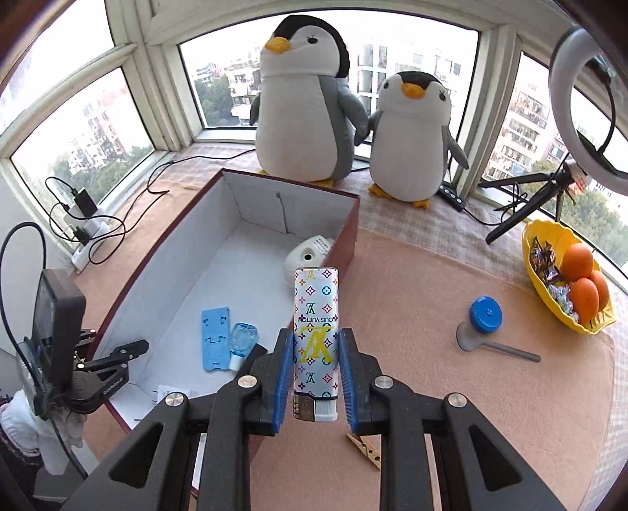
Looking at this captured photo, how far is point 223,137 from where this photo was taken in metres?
0.525

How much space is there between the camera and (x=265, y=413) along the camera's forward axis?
0.065m

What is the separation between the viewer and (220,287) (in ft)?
1.015

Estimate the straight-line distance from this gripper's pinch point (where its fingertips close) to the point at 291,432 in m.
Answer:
0.159

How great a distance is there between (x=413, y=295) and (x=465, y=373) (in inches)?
4.76

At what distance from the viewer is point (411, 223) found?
1.158 ft

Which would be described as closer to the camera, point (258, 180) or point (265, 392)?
point (265, 392)

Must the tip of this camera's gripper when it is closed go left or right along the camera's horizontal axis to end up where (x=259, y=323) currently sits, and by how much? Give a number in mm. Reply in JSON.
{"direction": "left", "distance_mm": 68}

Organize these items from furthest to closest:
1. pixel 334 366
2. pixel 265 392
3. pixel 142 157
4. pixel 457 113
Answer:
pixel 142 157 > pixel 457 113 > pixel 334 366 > pixel 265 392

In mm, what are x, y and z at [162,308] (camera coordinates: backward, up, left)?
(-265, -47, 197)

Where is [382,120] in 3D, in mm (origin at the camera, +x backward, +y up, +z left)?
(-288, 218, -97)

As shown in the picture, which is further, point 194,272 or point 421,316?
point 194,272

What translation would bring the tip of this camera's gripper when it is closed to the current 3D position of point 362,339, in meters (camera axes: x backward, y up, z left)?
(-0.135, -0.039, -0.053)

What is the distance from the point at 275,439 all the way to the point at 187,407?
0.652 feet

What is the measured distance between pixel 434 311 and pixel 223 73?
64.9 cm

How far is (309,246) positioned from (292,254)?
0.071 ft

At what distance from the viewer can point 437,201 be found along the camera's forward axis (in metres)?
0.379

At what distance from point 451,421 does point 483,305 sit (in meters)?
0.272

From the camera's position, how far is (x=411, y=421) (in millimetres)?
56

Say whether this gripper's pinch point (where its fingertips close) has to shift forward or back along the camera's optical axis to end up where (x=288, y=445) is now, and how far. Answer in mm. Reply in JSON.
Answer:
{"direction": "forward", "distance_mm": 77}

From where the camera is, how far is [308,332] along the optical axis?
116mm

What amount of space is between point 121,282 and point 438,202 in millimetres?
580

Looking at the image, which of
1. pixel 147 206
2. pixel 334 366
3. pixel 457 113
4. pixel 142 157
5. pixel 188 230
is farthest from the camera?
pixel 142 157

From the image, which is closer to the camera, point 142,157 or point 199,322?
point 199,322

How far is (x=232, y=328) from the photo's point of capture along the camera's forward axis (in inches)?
10.90

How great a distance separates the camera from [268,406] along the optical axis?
6.8 centimetres

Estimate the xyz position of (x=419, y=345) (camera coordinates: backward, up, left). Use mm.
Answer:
(-254, -85, -121)
